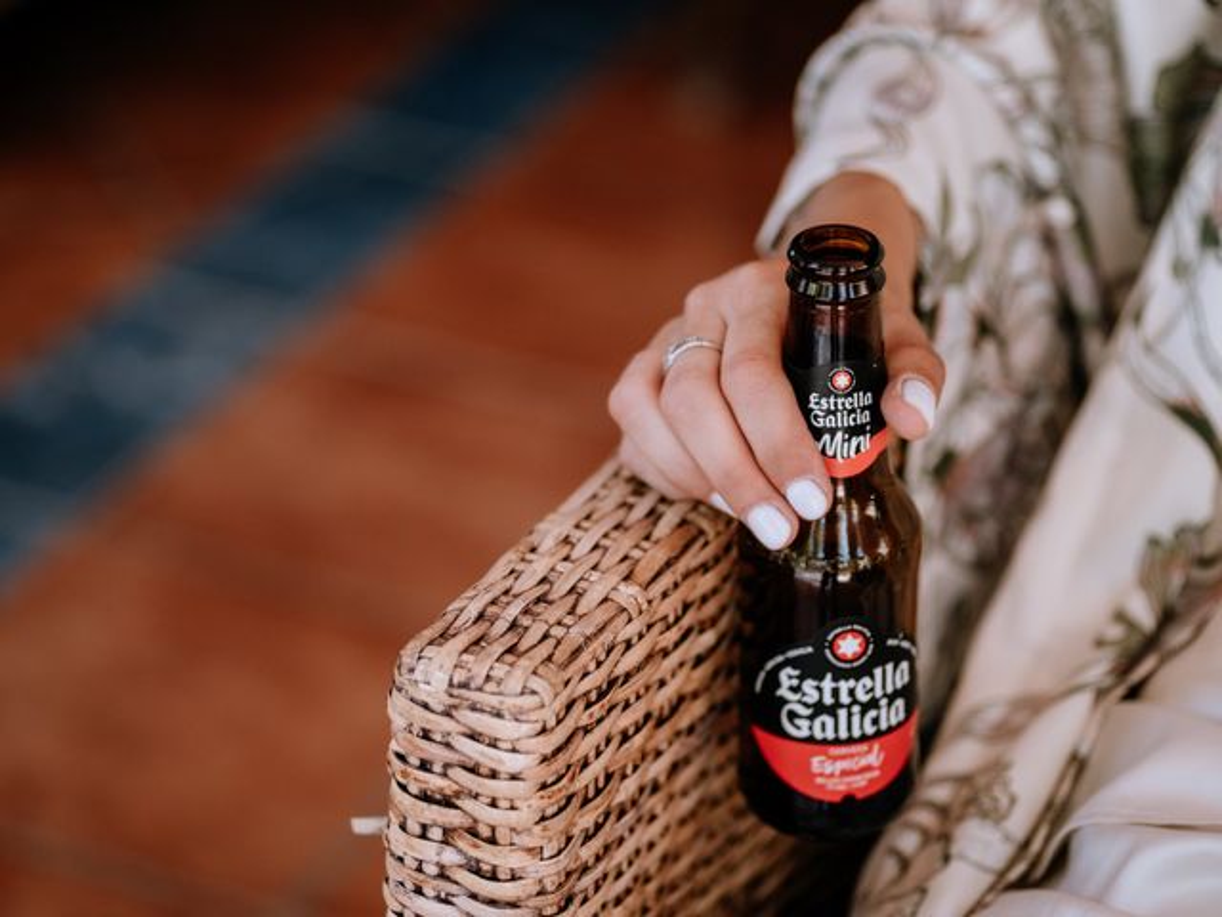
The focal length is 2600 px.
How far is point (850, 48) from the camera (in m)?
0.885
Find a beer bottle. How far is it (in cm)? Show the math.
Location: (831, 575)
Opposite edges: (825, 839), (842, 226)
Span in the image = sqrt((842 - 825)**2 + (839 - 226)**2) = 613 px
Actual span ~ 17.5 cm
Depth = focal length * actual span / span in the image = 2600 * 17.5 / 613 = 74.2 cm
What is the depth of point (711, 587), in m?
0.765
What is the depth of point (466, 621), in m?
0.710
